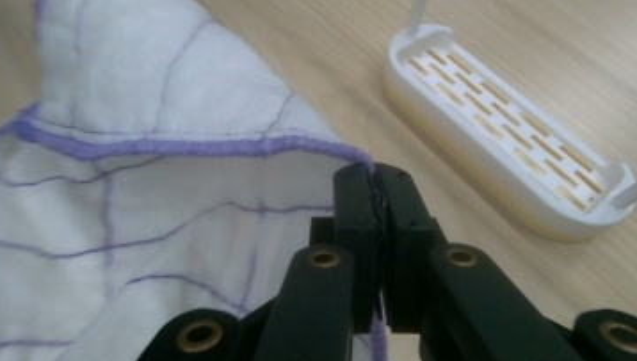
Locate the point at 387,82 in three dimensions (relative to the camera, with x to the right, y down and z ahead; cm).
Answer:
(4.5, -6.4, 24.8)

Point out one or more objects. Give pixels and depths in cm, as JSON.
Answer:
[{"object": "purple-stitched hem", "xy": [178, 144], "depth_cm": 14.9}]

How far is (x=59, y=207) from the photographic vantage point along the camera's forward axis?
19.4 centimetres

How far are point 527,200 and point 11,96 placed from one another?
302 mm

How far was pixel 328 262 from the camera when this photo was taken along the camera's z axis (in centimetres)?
6.7

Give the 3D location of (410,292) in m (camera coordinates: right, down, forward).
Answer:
(0.018, 0.022, 0.075)

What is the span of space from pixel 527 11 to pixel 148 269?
342 mm

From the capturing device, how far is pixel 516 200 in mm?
207

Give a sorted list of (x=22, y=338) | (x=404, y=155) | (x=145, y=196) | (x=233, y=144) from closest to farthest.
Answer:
(x=233, y=144) → (x=22, y=338) → (x=145, y=196) → (x=404, y=155)

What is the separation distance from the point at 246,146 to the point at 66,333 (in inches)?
4.38

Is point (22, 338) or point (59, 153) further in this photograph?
point (59, 153)

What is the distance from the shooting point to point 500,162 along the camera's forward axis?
204 millimetres

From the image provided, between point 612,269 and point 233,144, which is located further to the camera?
point 612,269

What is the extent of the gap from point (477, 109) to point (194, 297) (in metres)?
0.194

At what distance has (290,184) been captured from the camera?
0.183 meters

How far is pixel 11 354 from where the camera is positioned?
0.166m

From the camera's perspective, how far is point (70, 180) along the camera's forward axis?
0.660 ft

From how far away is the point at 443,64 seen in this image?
0.844 feet
